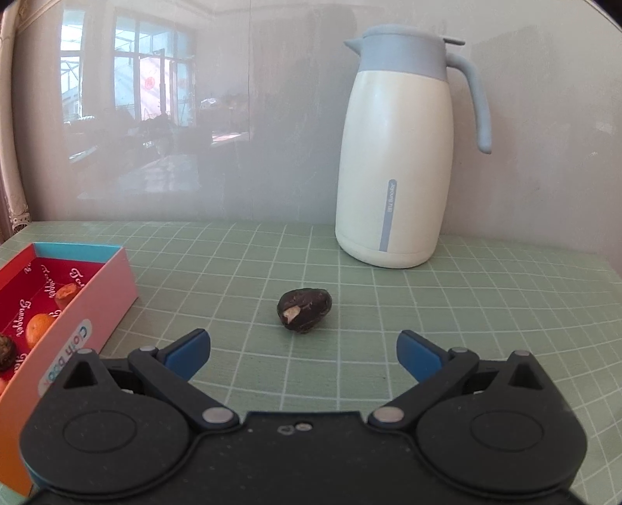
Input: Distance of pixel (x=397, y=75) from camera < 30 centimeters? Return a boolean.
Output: true
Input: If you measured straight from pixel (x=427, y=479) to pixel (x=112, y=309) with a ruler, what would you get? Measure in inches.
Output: around 9.9 inches
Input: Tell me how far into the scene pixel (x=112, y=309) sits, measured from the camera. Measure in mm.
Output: around 205 millimeters
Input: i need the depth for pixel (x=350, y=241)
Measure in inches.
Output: around 12.1 inches
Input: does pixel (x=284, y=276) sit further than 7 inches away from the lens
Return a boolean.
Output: true
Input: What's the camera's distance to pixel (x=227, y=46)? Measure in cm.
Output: around 30.1 centimeters
